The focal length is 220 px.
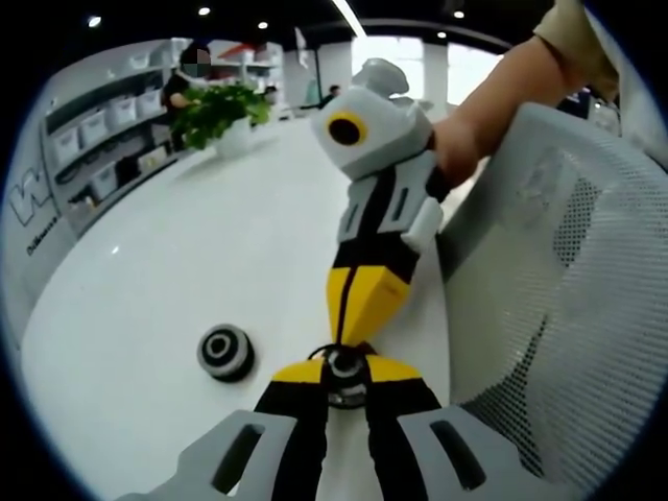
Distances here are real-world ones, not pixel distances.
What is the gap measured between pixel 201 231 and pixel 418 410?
0.341m

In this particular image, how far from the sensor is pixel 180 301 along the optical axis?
0.185 m

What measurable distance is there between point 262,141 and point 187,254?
774 millimetres

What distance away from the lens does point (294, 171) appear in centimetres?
43.8

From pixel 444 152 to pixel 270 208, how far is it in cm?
25.2

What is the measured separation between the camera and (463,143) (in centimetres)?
15.5

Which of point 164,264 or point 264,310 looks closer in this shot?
point 264,310

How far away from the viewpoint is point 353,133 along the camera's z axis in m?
0.130

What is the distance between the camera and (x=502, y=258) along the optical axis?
0.163m

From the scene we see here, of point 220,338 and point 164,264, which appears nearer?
point 220,338

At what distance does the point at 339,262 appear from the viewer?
14.6 cm

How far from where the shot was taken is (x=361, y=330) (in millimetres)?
116

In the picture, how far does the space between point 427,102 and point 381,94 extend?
38.46 inches

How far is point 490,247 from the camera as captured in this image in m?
0.181

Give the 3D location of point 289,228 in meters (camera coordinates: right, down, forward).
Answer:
(-0.066, -0.036, 0.271)

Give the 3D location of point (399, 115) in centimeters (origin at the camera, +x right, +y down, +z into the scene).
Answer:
(3.5, -8.6, 11.3)

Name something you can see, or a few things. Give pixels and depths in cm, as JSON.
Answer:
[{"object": "small metal wheel", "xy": [342, 367], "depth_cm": 11.8}]

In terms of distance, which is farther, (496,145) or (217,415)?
(496,145)
